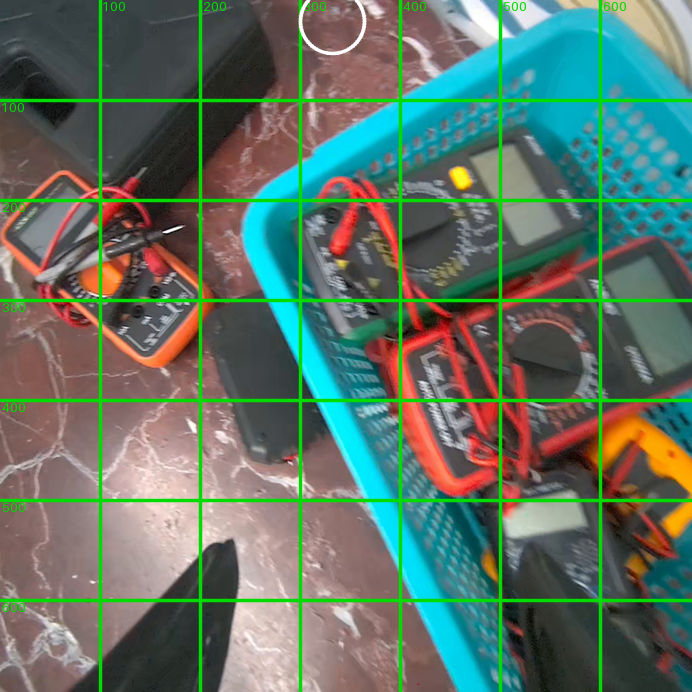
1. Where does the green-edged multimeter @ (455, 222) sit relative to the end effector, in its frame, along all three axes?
right 48 mm; up 44 mm; forward 170 mm
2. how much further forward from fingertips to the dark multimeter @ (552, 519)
90 mm
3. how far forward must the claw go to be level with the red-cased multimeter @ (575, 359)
131 mm
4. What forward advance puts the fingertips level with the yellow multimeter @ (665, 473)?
119 mm
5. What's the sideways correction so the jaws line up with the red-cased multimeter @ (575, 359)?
right 115 mm
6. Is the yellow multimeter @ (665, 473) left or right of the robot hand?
right
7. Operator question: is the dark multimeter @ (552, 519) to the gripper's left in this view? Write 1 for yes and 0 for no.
0
